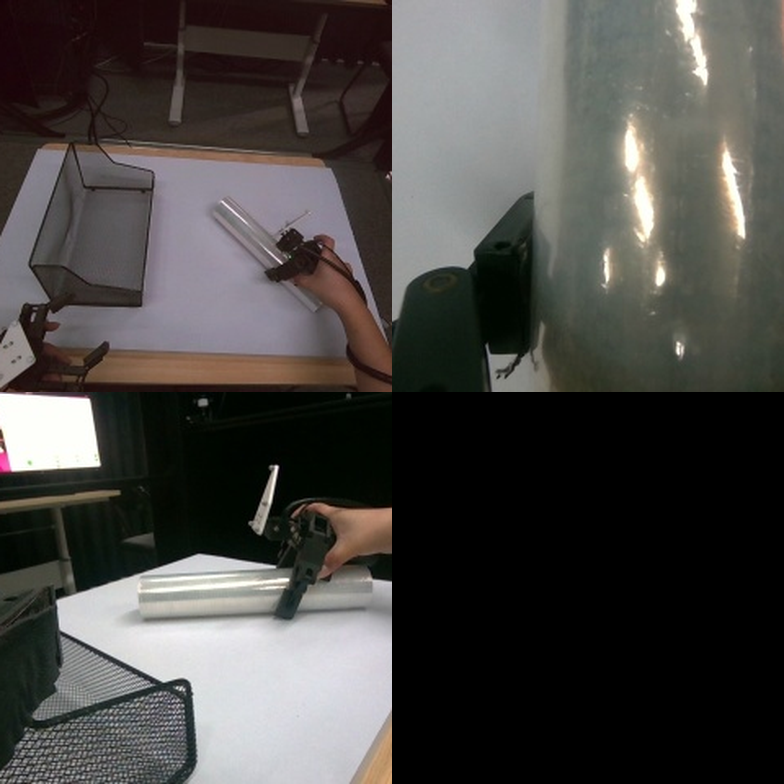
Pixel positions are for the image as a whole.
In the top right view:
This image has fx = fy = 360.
(1) how far past the roll @ 683,196 is the spot at 405,67, depth-wise
Solution: around 60 mm
(2) Estimate, in the real 3D scene, the distance from the spot at 463,28 to the roll @ 683,196.
Solution: around 97 mm
(3) Depth to the spot at 530,45, please.
Solution: around 115 mm
(4) Looking at this photo, what's the depth of the spot at 636,218?
Solution: around 60 mm
